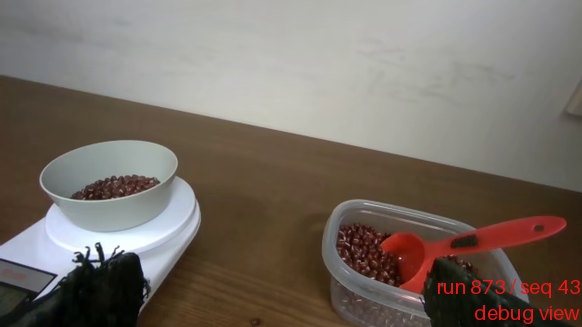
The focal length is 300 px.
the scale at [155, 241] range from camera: 28.5 cm
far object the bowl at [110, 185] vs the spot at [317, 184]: the spot at [317, 184]
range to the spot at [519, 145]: 54.1 cm
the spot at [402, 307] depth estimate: 21.5 cm
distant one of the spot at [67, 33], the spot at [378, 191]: the spot at [67, 33]
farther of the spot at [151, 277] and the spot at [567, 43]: the spot at [567, 43]
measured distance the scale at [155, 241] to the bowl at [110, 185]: 9.5 cm
